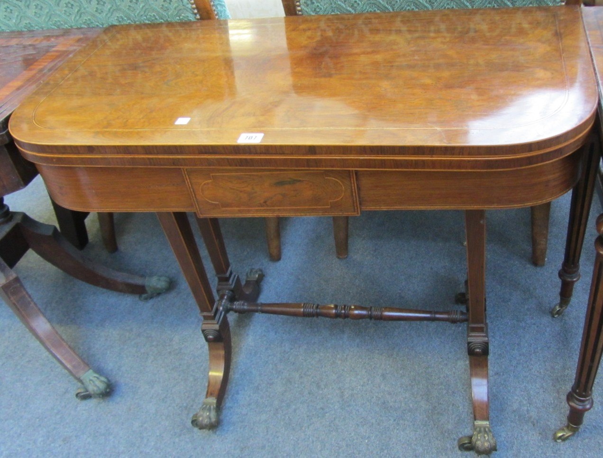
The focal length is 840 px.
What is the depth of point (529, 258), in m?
1.896
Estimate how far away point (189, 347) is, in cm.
182.1
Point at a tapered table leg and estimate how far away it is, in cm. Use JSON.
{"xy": [207, 312], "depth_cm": 166.2}
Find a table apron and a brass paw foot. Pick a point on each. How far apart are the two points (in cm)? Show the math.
Table apron: pixel (303, 187), depth ~ 129.5 cm
Brass paw foot: pixel (93, 386), depth ~ 171.5 cm
Gap across the image ~ 57.5 cm
Depth gap = 171.5 - 129.5 = 42.0 cm
Straight-line distance = sqrt(gap across the image**2 + depth gap**2) = sqrt(57.5**2 + 42.0**2) = 71.2 cm
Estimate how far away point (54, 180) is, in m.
1.364
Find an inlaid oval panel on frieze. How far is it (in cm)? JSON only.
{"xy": [273, 192], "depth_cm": 131.2}
